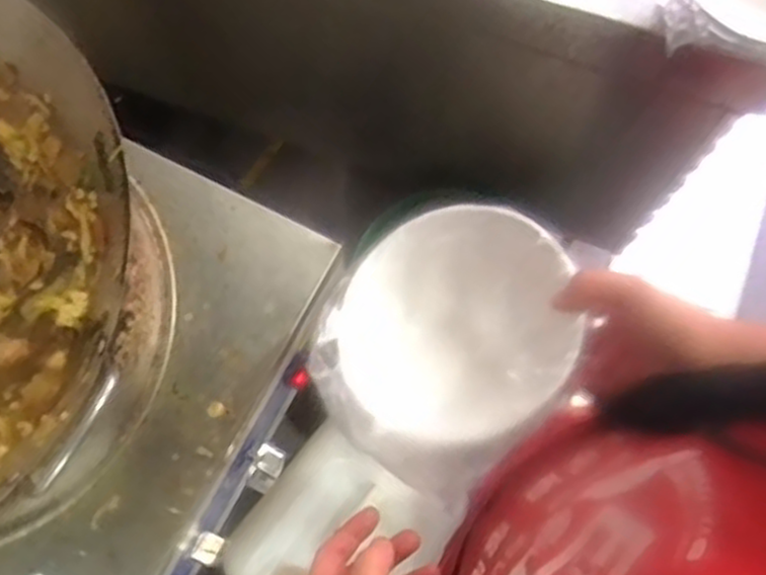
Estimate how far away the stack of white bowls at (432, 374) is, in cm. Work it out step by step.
Edges: (543, 226), (365, 453)
Real span ≈ 20.2 cm
Span in pixels = √((543 − 365)² + (453 − 226)²) = 288 px
Focal length ≈ 770 px
Depth = focal length × real span ÷ span in pixels = 770 × 20.2 ÷ 288 = 54.0 cm
